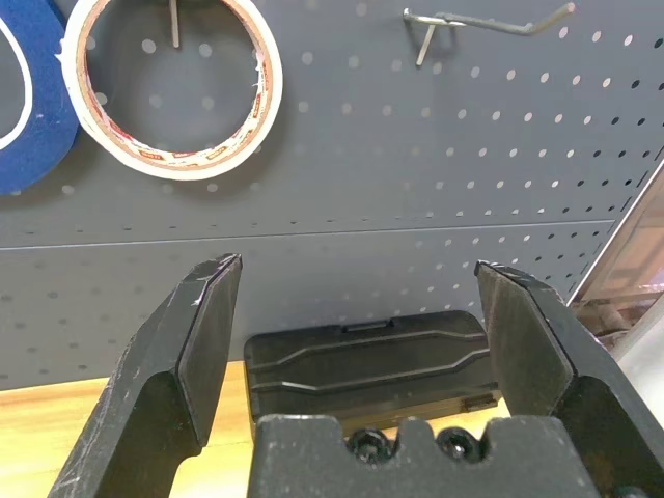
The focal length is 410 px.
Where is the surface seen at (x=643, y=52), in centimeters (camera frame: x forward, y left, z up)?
(26.8, -20.5, 12.5)

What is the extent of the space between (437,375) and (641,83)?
0.810 ft

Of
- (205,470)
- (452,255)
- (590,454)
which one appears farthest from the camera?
(452,255)

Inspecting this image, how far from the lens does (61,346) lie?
0.912 feet

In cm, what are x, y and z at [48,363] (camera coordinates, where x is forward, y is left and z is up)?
(28.3, 19.3, -8.2)

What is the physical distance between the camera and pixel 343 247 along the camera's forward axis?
11.47 inches

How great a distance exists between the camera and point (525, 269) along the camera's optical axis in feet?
1.181

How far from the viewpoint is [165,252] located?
257mm

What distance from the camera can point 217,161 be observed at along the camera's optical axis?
0.212m

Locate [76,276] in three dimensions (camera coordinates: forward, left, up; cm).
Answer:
(25.0, 15.3, -1.9)

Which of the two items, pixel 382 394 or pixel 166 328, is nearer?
pixel 166 328

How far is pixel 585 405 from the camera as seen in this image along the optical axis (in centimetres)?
7.8

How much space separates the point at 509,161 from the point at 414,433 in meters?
0.269

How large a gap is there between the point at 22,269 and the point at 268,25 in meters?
0.196

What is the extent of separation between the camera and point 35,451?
265mm

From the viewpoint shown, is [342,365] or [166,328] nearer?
[166,328]

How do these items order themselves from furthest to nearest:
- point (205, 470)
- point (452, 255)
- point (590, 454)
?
1. point (452, 255)
2. point (205, 470)
3. point (590, 454)

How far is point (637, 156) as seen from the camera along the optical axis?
0.319 meters

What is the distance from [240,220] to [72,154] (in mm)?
95

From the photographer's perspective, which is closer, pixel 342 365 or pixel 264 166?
pixel 264 166

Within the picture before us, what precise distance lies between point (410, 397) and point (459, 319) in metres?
0.096

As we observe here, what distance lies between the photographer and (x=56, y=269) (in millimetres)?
244
